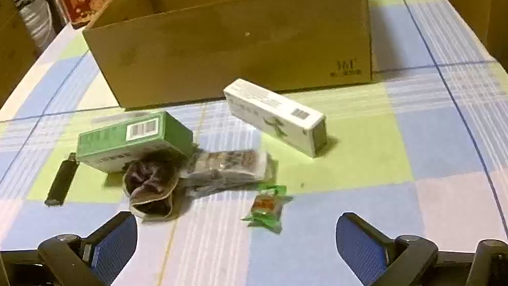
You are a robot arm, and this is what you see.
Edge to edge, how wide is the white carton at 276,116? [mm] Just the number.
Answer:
44
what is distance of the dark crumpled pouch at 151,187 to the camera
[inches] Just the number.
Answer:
13.3
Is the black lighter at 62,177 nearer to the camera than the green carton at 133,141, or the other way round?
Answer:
green carton
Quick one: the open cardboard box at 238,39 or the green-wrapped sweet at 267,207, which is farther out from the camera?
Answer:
open cardboard box
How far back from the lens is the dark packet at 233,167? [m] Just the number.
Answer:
0.353
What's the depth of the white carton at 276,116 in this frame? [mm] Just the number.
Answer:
375
